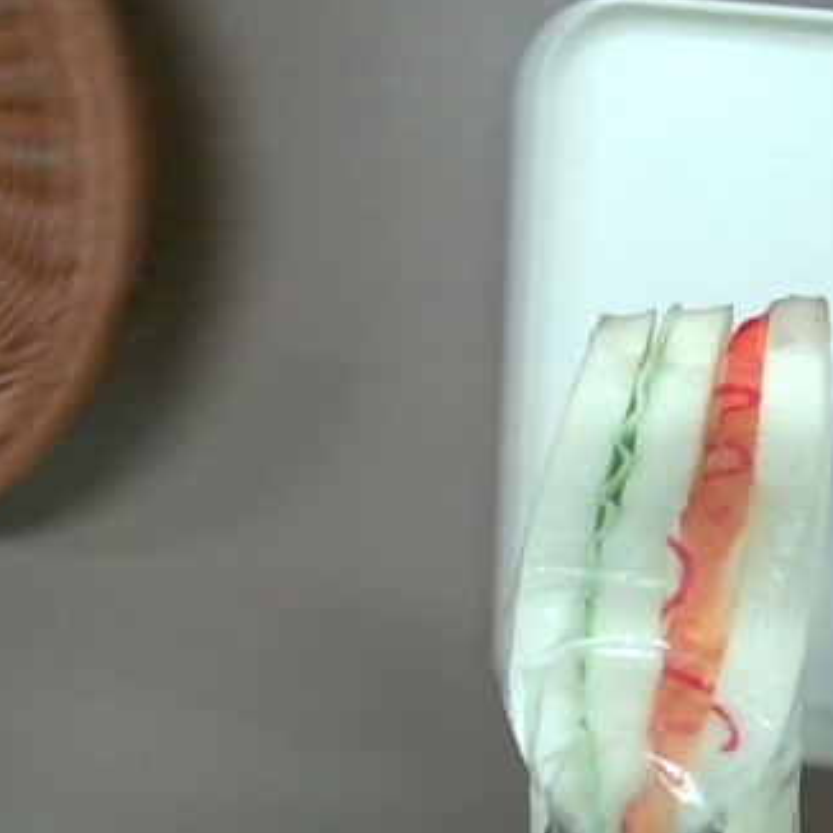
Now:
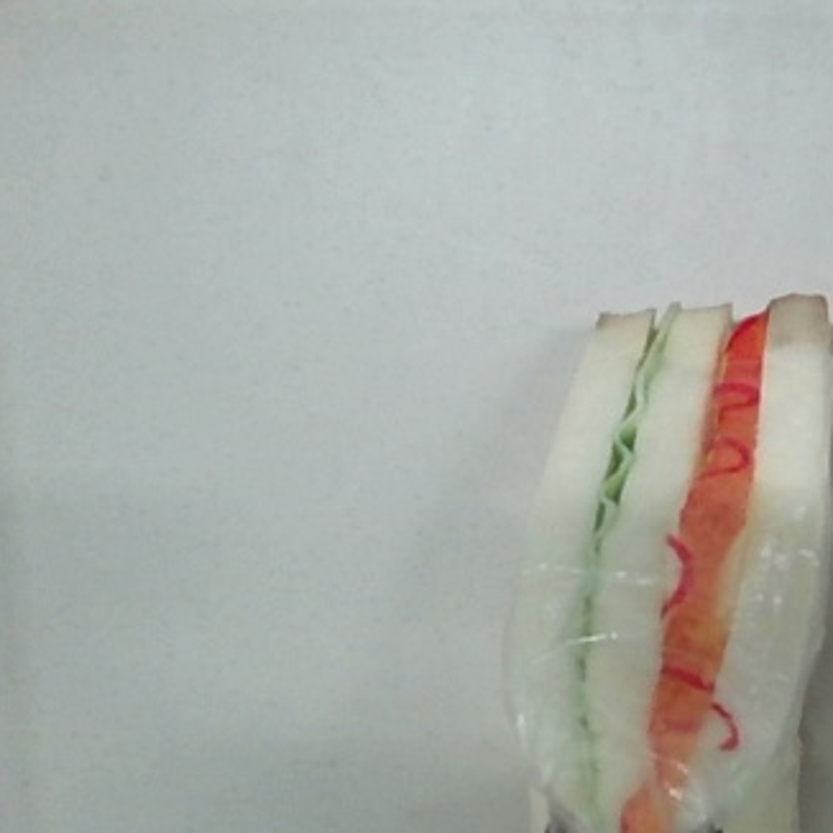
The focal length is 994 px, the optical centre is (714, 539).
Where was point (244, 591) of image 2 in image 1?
hidden
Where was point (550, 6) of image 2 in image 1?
out of view
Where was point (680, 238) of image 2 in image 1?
out of view
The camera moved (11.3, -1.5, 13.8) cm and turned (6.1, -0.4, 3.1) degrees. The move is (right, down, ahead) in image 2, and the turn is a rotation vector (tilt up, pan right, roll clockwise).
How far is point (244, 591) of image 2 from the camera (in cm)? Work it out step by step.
Same point in image 1: hidden, so can't triangulate
Depth by eye ~ 23.0 cm
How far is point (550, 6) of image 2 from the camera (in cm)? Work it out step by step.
Same point in image 1: out of view, so can't triangulate
Depth by eye ~ 20.1 cm
